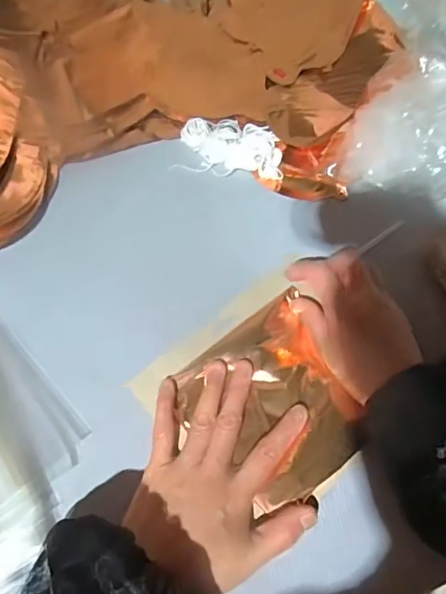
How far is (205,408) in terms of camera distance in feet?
1.201

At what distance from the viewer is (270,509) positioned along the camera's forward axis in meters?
0.341

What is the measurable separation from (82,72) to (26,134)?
4.24 inches

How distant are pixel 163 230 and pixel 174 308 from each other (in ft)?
0.273

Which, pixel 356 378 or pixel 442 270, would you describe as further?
pixel 442 270

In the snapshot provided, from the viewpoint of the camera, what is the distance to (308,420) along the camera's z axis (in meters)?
0.362

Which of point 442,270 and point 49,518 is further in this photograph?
point 442,270

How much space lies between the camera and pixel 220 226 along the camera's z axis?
0.471 meters

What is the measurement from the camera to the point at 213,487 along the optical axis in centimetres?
33.0

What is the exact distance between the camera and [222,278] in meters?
0.454

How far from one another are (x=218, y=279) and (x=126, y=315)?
9.3 cm

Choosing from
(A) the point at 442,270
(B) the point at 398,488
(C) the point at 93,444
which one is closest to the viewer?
(B) the point at 398,488

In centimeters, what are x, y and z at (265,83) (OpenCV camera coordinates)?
(4.6, -23.1, 51.0)

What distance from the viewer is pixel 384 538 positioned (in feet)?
1.096

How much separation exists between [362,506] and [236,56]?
18.81 inches

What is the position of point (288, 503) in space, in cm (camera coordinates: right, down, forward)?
(4.7, 14.8, 33.8)

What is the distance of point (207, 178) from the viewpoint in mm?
485

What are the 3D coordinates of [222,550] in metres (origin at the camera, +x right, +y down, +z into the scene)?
(-0.001, 0.165, 0.307)

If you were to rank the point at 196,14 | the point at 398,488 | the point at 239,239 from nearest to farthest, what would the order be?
1. the point at 398,488
2. the point at 239,239
3. the point at 196,14

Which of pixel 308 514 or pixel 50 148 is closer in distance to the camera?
pixel 308 514

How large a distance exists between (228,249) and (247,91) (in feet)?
0.603

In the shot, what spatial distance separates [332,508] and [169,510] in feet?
0.387

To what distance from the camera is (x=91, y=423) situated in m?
0.377
